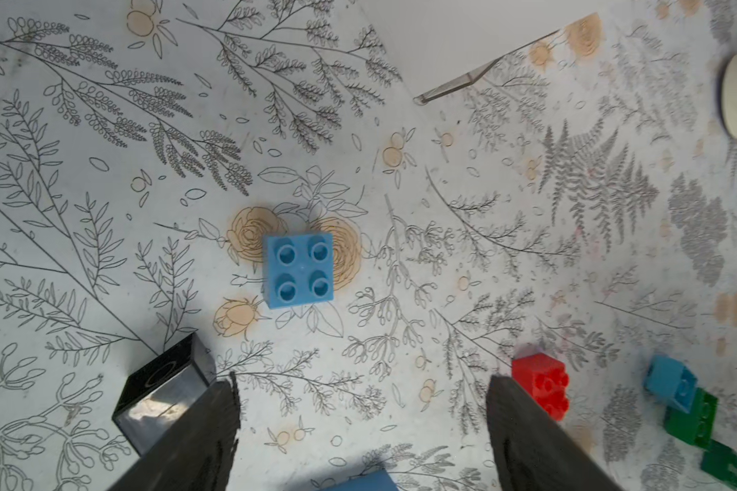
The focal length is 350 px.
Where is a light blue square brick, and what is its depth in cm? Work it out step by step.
Location: (671, 381)
Edge pixels: (647, 373), (695, 392)
Apparent size = √((695 - 647)² + (392 - 373)²) = 52 px
Real size ≈ 4.3 cm
Distance = focal length · real size / apparent size = 350 · 4.3 / 52 = 28.9 cm
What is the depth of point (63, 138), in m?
0.145
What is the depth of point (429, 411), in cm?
22.1
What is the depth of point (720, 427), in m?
0.375
